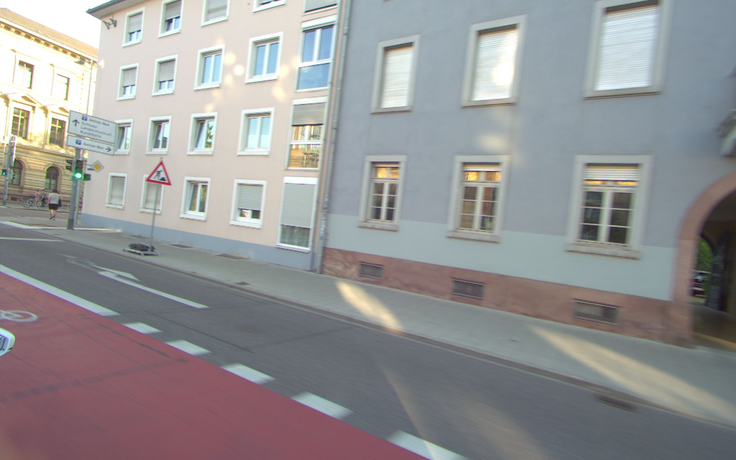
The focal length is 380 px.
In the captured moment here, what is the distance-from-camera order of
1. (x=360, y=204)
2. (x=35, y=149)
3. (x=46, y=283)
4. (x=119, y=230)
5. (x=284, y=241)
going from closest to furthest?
(x=46, y=283) < (x=360, y=204) < (x=284, y=241) < (x=119, y=230) < (x=35, y=149)

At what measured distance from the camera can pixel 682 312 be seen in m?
7.53

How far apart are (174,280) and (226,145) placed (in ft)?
25.0

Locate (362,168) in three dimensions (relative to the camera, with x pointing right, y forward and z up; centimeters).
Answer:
(-22, 1176, 214)

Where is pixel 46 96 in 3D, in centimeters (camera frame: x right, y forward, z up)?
(-3331, 3900, 1431)

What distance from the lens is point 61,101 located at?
40247 millimetres

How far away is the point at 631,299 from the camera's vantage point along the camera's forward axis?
800cm

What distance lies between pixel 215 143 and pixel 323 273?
7.51m

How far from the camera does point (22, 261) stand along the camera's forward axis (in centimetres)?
862

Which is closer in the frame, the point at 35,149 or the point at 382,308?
the point at 382,308

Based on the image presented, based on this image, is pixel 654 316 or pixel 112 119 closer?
pixel 654 316

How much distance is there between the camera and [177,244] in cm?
1640

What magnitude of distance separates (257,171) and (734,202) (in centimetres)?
1563

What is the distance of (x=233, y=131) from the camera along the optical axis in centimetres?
1497

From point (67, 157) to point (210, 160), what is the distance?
121ft

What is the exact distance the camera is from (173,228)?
54.7ft

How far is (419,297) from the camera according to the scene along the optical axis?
33.2 feet

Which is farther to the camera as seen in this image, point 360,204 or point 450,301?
point 360,204

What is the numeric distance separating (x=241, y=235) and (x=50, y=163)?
39105 mm

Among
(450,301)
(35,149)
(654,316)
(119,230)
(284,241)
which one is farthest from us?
(35,149)

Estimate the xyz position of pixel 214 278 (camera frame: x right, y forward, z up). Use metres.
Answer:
(-3.95, 9.62, -0.94)

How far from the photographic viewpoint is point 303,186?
13.1 metres

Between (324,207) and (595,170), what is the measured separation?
764 cm
